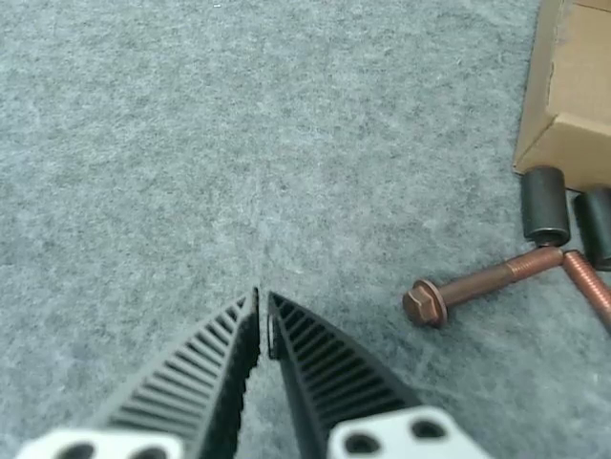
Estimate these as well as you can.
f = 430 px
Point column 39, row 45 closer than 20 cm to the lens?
no
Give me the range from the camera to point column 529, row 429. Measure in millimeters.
150 mm.
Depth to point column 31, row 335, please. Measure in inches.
It's 6.8 in away.
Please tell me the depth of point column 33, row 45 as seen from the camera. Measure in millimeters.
Roughly 250 mm.
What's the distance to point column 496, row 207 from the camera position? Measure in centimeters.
About 19.2 cm from the camera.
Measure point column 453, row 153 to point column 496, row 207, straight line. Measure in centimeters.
Around 3.4 cm, point to point.
